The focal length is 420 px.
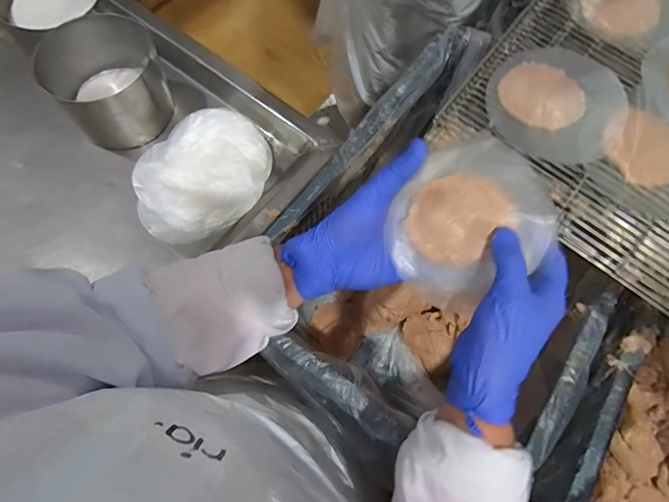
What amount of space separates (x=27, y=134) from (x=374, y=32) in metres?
0.61

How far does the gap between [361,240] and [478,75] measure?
8.75 inches

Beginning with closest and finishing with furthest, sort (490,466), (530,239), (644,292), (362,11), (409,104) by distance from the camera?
(490,466)
(530,239)
(644,292)
(409,104)
(362,11)

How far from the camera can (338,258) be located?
32.7 centimetres

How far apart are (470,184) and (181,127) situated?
428 mm

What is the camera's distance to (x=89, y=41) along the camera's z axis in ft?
1.81

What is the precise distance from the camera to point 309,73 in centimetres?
156.9

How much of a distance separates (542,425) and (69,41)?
0.73m

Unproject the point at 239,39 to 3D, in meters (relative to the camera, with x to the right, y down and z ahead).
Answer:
(-0.420, -0.928, 1.806)

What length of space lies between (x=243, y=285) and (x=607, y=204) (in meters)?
0.33

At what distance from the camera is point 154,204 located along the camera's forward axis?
562 mm

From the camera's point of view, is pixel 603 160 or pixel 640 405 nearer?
pixel 603 160

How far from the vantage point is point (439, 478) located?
290mm

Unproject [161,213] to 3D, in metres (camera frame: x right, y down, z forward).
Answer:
(-0.238, -0.051, 0.558)

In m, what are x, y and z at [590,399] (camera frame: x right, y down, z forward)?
(0.273, 0.158, 0.457)

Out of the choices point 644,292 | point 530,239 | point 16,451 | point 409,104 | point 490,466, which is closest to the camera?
point 16,451

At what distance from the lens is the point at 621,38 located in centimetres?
41.8

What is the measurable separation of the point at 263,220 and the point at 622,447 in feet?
1.83

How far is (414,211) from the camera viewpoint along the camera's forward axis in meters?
0.34

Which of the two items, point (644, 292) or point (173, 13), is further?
point (173, 13)

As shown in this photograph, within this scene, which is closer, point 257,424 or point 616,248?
point 257,424

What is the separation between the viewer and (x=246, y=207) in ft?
1.85

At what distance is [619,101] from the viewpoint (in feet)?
1.29
